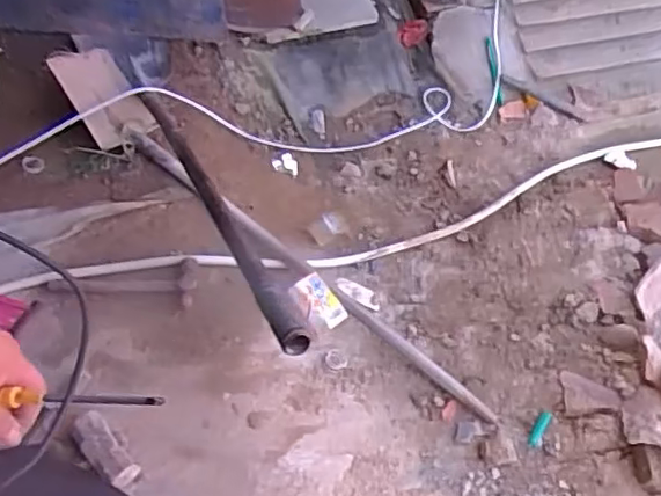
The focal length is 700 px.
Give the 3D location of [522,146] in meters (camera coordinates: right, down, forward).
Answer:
(0.529, -0.279, 1.906)

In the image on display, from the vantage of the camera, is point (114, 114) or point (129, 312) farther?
point (114, 114)

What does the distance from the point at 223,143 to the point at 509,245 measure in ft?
2.559

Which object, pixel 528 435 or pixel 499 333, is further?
pixel 499 333

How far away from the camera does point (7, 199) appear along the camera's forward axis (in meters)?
1.634

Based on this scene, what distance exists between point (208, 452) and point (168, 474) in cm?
8.3

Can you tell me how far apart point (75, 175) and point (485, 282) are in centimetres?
101.9

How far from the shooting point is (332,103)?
1935 mm

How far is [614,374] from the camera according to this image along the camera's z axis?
1.545 m

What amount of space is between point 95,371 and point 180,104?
738 mm

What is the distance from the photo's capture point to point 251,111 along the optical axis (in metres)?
1.866

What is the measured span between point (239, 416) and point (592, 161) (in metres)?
1.160

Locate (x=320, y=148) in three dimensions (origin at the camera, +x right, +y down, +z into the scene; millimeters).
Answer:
(-28, -266, 1870)

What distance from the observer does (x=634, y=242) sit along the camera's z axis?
172.4 cm

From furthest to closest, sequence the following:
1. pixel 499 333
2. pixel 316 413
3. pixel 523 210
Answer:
pixel 523 210 > pixel 499 333 > pixel 316 413

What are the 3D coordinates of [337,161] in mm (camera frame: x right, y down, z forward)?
(19, -230, 1857)

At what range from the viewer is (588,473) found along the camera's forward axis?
143.8 cm

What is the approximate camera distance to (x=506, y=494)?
1418mm

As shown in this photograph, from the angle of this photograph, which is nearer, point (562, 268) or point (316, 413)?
point (316, 413)

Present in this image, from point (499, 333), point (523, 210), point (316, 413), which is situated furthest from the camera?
point (523, 210)

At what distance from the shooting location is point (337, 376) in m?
1.490

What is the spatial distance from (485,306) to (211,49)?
3.301 feet

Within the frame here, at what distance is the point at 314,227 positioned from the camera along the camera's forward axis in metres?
1.727
